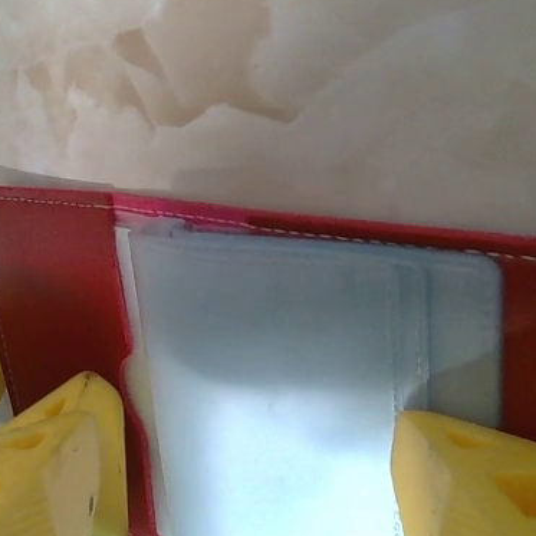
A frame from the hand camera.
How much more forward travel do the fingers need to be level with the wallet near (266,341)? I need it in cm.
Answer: ~1.6 cm
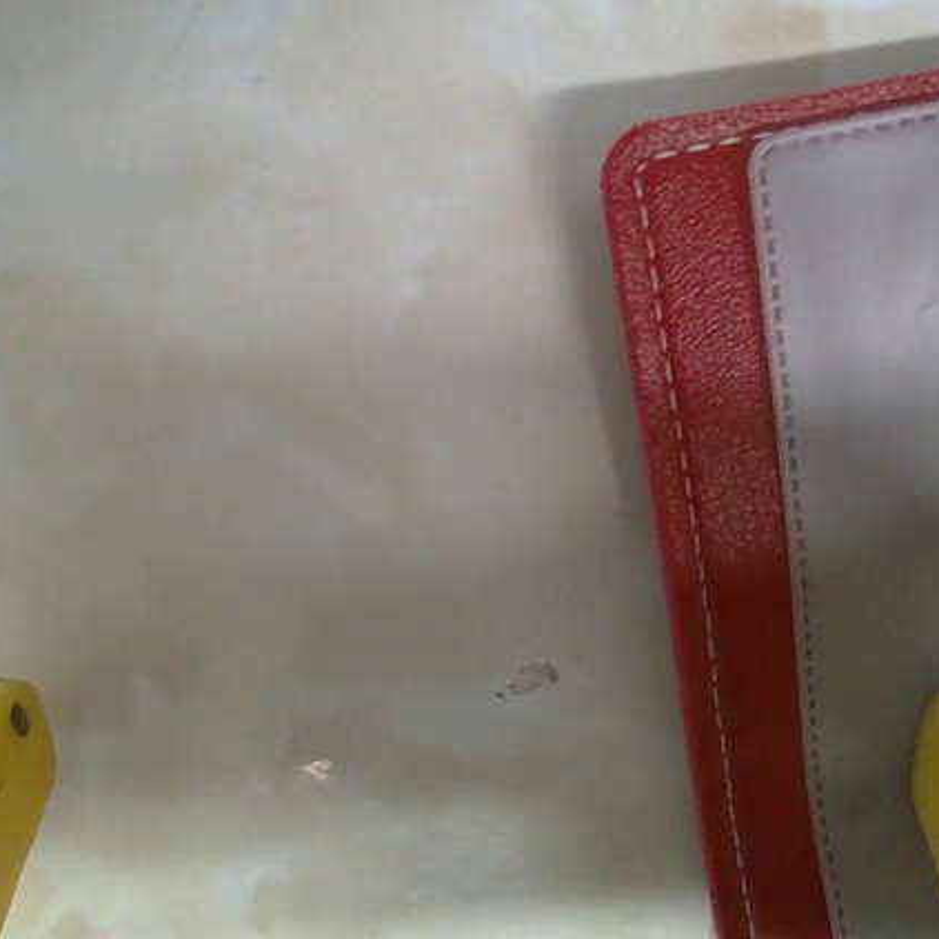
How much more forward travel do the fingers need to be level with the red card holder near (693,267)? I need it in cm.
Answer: ~1.5 cm
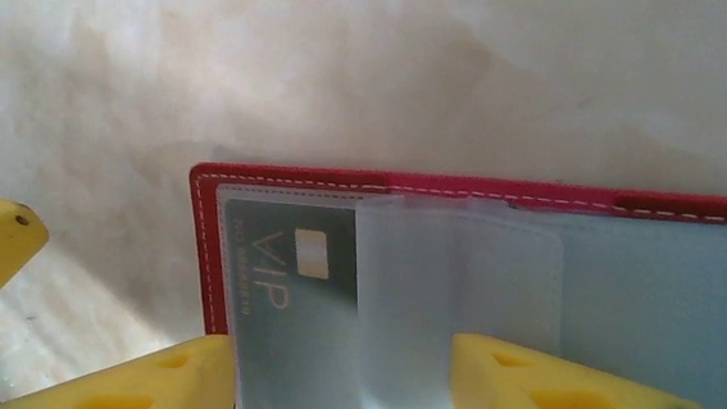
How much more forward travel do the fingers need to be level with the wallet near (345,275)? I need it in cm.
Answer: ~2.2 cm
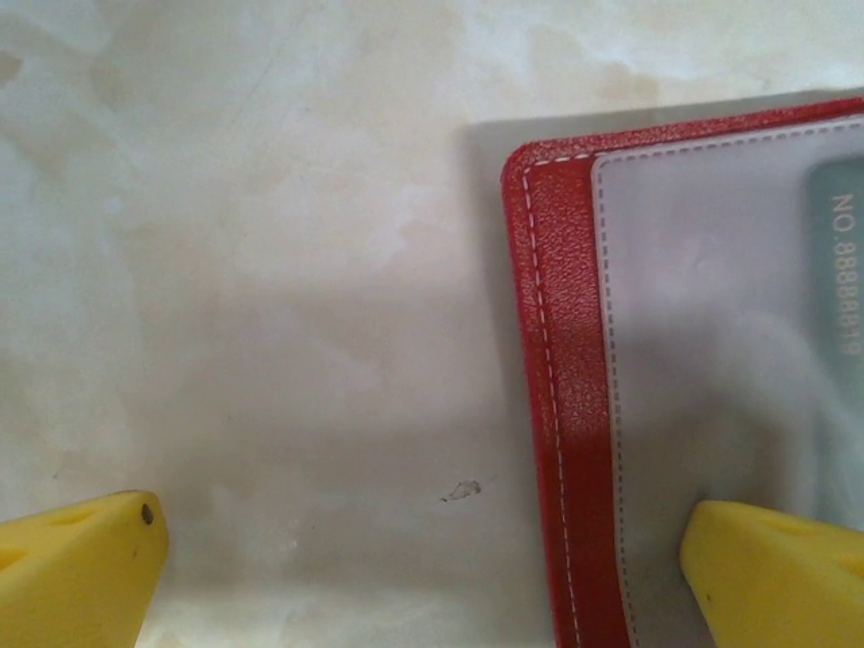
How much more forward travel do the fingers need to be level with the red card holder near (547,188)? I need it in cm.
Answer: ~1.5 cm
